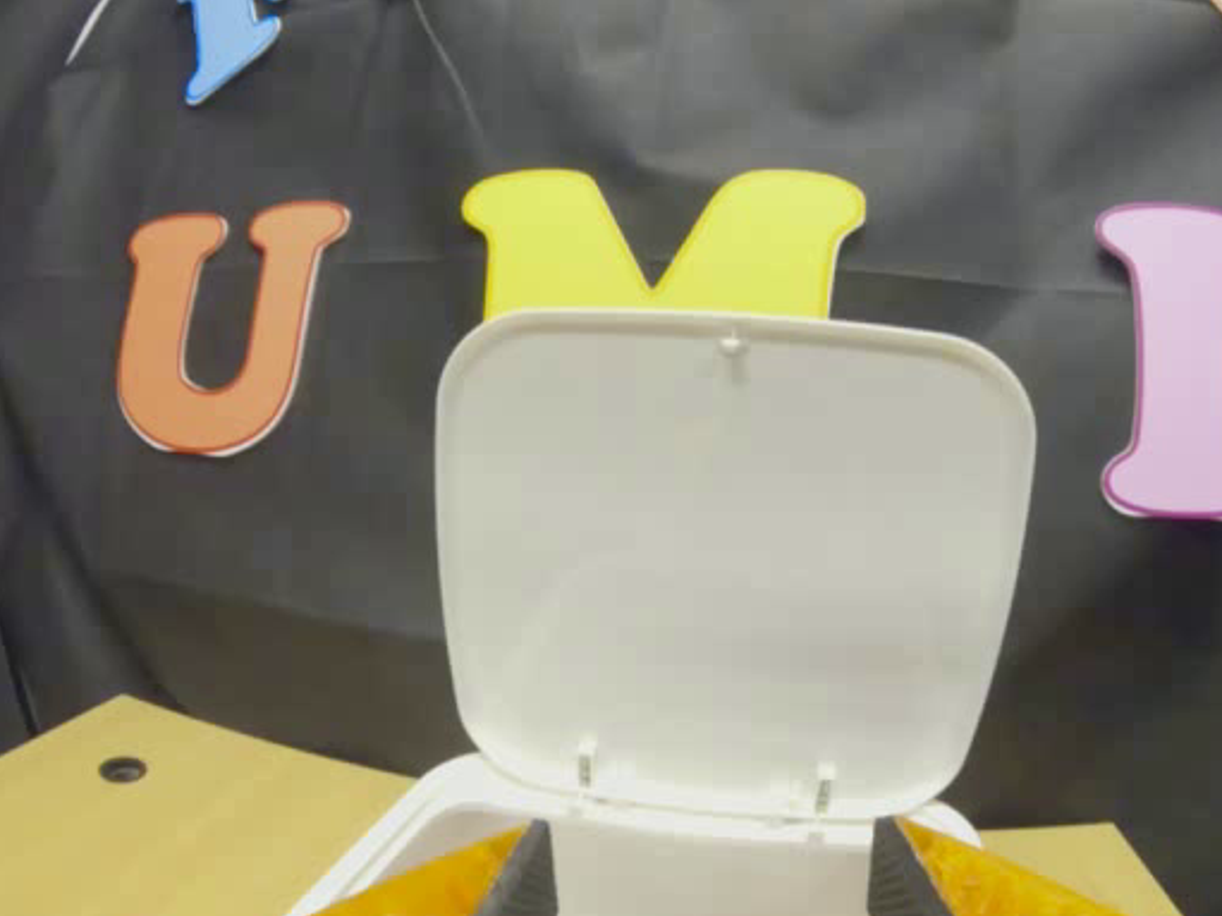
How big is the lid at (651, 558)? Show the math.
Real size ≈ 19.0 cm
Edge pixels: (441, 546), (1011, 581)
Size in pixels = √((1011 - 441)² + (581 - 546)²) = 571 px
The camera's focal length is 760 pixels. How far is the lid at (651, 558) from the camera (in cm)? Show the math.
Depth = focal length · real size / size in pixels = 760 · 19.0 / 571 = 25.3 cm
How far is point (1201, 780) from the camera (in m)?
0.610
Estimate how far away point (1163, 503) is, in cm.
55.9
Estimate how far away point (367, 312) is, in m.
0.652
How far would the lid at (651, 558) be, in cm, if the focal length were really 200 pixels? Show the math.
Depth = focal length · real size / size in pixels = 200 · 19.0 / 571 = 6.7 cm
